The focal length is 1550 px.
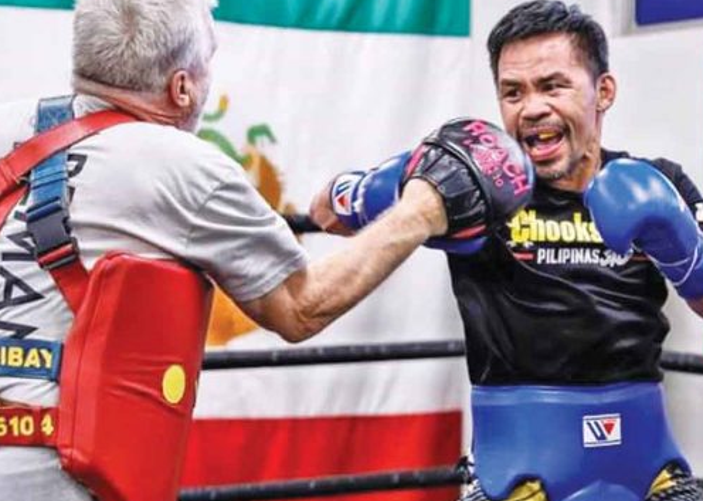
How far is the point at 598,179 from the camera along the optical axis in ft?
7.96

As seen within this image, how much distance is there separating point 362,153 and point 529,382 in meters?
1.27

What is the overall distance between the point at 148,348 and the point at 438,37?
2151 mm

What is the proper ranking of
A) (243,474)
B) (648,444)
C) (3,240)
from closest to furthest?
(3,240)
(648,444)
(243,474)

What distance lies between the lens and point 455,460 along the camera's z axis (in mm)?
3796

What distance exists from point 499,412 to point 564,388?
0.11 m

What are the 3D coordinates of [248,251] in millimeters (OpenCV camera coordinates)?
(-122, 2, 1839)

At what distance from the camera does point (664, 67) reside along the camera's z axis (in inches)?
143

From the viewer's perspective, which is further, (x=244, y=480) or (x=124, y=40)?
(x=244, y=480)

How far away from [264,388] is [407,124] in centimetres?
72

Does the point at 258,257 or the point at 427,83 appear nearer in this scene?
the point at 258,257

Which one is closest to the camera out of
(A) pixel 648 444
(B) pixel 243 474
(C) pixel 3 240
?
(C) pixel 3 240

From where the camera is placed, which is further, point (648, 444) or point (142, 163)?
point (648, 444)

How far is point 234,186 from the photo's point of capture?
1.82 m

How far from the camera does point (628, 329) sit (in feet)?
8.26

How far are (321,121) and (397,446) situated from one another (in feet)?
2.64

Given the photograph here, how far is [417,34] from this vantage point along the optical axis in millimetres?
3737

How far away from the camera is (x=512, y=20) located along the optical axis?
2.67 m

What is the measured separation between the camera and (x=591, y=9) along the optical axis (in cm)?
386

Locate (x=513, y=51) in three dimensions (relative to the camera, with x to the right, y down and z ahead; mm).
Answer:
(277, -339, 2650)

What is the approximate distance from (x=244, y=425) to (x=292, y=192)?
0.55 m

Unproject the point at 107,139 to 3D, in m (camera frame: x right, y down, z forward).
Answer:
(-0.28, -0.13, 1.80)

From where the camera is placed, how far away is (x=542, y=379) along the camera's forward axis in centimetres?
249
